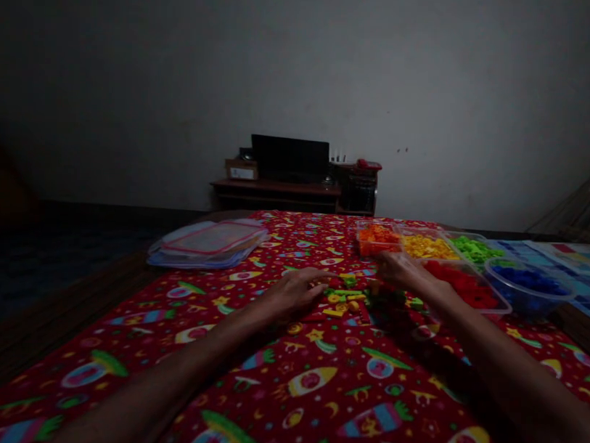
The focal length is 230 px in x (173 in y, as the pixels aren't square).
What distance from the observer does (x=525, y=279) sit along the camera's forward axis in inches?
11.80

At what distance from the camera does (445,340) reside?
10.44 inches

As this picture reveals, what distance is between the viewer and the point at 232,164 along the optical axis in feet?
5.659

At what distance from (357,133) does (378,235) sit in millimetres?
1540

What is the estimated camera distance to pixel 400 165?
70.60 inches

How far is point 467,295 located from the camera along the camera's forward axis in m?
0.303

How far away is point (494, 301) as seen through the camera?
28.3 centimetres

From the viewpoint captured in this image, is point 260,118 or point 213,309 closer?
point 213,309

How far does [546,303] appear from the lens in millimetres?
259

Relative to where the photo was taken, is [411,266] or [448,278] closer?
[411,266]

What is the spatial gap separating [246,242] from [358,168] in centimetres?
133.5

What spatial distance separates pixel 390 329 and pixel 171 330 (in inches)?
11.94

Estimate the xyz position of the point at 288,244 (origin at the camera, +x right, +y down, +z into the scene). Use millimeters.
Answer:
(-12, 77, 615)

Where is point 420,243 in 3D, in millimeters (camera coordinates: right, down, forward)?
(303, 69, 500)

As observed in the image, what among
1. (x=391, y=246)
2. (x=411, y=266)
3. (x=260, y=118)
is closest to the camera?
(x=411, y=266)

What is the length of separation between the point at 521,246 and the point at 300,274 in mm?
1585

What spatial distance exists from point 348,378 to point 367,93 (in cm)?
207.9

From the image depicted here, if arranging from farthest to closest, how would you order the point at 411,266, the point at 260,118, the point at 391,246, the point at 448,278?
the point at 260,118 > the point at 391,246 > the point at 448,278 > the point at 411,266

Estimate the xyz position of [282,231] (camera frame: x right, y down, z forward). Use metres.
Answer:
(-0.030, 0.040, 0.696)

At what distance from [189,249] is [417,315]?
1.518 feet

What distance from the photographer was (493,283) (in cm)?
30.9

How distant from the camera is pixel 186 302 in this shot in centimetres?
41.6
